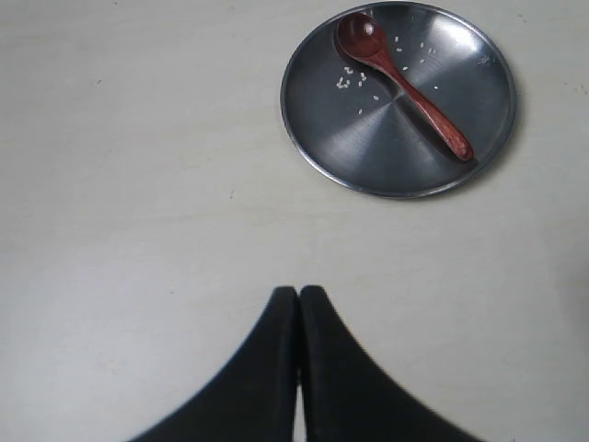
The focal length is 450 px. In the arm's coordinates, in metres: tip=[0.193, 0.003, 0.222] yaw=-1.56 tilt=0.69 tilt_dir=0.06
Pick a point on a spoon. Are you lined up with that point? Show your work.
Spoon: at (361, 37)
Going straight down, the gripper lands at: (304, 342)
Gap right in the picture ≈ 0.054 m
Gap up in the picture ≈ 0.276 m
Picture right, in the arm's axes = (cos(yaw), sin(yaw)) = (cos(-1.56), sin(-1.56)) = (0.011, -1.000)
Picture up, in the arm's axes = (-sin(yaw), cos(yaw)) = (1.000, 0.011)
Move = gap right × picture right + gap up × picture up = 0.054 × (0.011, -1.000) + 0.276 × (1.000, 0.011) = (0.277, -0.051) m
Goal = tip + move = (0.193, 0.003) + (0.277, -0.051) = (0.470, -0.048) m
Distance to move = √(0.277² + (-0.051)²) = 0.282 m
Lined up (within 0.02 m)? 0.282 ≥ 0.02, so no
